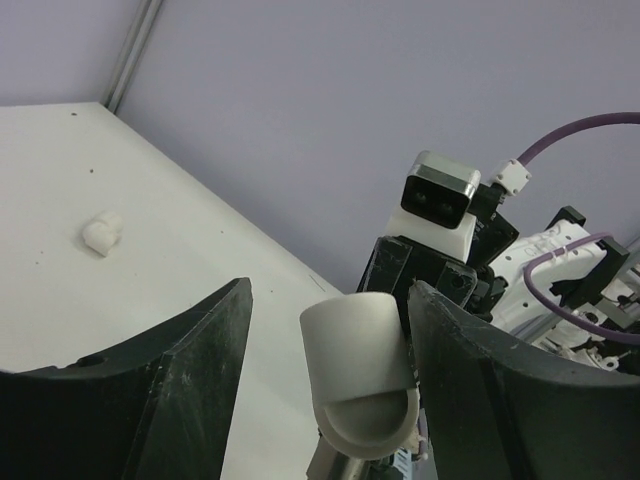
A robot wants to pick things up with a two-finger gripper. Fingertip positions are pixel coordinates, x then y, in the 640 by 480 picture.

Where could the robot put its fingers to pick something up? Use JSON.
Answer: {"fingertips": [[81, 224], [125, 250]]}

